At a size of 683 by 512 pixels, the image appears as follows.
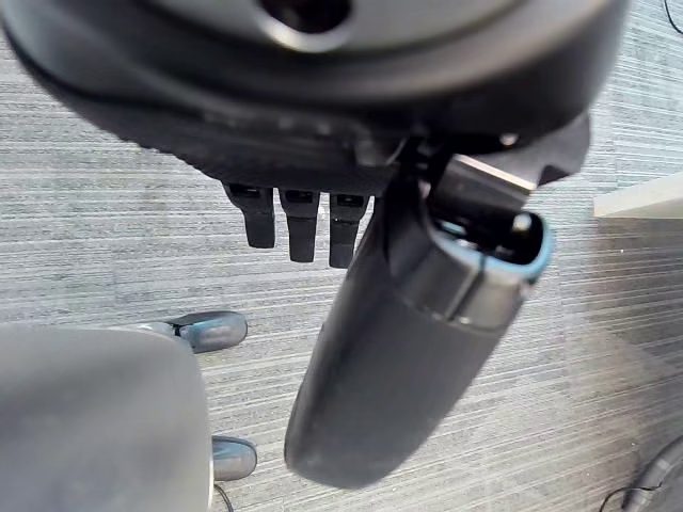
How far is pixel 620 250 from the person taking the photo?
0.826 m

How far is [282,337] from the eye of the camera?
599mm

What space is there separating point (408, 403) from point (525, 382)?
0.794 metres

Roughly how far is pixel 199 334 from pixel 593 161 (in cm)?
98.6

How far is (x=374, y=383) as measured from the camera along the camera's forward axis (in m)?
0.070

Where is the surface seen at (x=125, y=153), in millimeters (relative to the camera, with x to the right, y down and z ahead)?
(-401, -197, 562)

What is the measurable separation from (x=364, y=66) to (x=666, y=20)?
1.476m

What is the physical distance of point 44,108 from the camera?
537mm

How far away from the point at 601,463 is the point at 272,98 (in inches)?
41.68

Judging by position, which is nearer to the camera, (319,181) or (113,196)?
(319,181)

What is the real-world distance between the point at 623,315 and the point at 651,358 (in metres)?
0.143

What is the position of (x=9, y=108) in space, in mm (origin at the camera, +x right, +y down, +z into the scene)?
(-576, -263, 523)

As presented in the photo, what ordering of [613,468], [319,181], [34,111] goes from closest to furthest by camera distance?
[319,181], [34,111], [613,468]

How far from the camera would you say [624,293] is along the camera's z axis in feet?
2.689

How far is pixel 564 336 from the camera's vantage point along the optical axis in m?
0.767

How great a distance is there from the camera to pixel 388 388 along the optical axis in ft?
0.226

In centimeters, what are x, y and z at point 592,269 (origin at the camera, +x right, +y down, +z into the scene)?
(58.0, 0.5, 80.0)

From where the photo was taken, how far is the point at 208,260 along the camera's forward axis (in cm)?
58.0

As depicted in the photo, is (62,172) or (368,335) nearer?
(368,335)

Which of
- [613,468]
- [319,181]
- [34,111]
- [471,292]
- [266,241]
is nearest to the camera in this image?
[471,292]

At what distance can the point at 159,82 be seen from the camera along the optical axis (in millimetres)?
45

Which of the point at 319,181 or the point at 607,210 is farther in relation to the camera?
the point at 607,210

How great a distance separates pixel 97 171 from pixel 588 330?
3.524 feet
